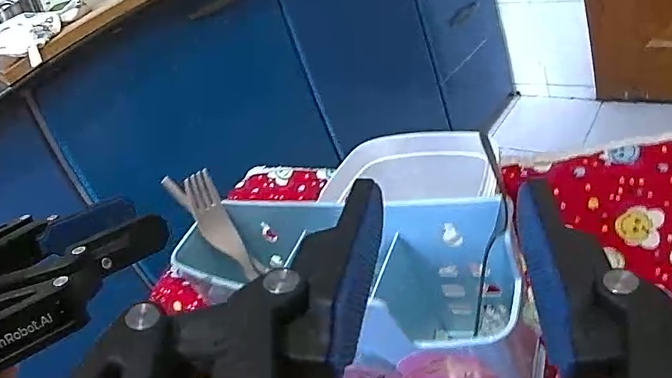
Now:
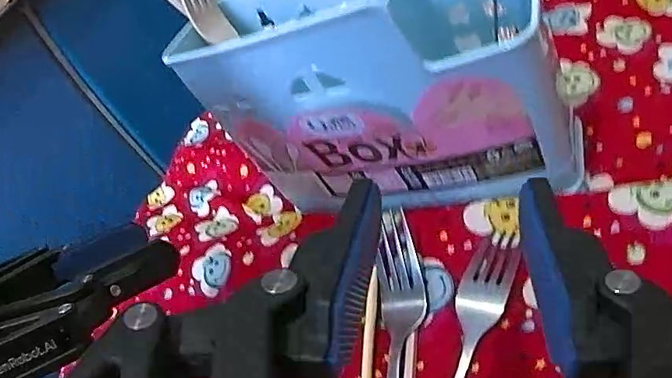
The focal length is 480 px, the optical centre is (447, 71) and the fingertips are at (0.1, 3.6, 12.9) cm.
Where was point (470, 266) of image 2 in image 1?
out of view
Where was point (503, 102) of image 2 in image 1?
[477, 368]
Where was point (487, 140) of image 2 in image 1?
out of view
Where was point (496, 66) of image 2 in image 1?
[475, 350]
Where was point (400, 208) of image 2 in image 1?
out of view
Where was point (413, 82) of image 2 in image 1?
[401, 348]
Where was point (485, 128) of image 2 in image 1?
out of view
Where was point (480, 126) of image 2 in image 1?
out of view
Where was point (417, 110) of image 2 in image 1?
[402, 363]
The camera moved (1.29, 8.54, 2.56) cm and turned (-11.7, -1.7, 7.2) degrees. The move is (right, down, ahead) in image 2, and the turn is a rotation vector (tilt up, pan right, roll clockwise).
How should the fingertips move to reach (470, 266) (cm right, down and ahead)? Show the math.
Same point in image 1: out of view, so can't triangulate
Depth ≈ 21.5 cm
Right of the camera ≈ 1.1 cm
Down from the camera ≈ 9.3 cm
From the fingertips = (right, down, depth) − fingertips = (1.1, 9.3, 21.5) − (0.1, 3.6, 12.9) = (1.0, 5.7, 8.6) cm
Between the fingers? no
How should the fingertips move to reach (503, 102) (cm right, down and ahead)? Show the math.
Same point in image 1: (477, 368)
Lens distortion: too large to triangulate
Depth ≈ 20.2 cm
Right of the camera = (x − centre x) × depth / focal length = (503 − 447) × 20.2 / 480 = 2.4 cm
Down from the camera = (y − centre y) × depth / focal length = (102 − 71) × 20.2 / 480 = 1.3 cm
From the fingertips = (right, down, depth) − fingertips = (2.4, 1.3, 20.2) − (0.1, 3.6, 12.9) = (2.3, -2.3, 7.3) cm
Between the fingers? no
